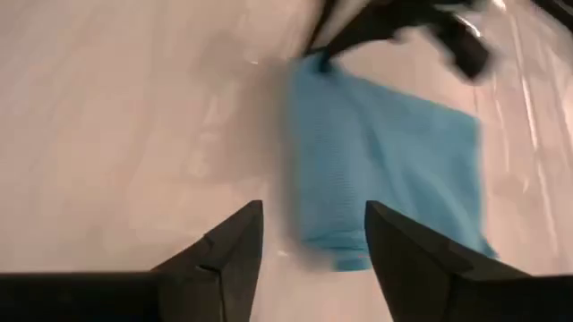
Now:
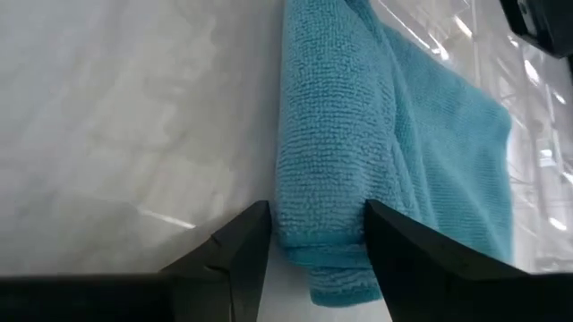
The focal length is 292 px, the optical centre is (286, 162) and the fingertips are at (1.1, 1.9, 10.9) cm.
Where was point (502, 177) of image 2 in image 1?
[472, 171]
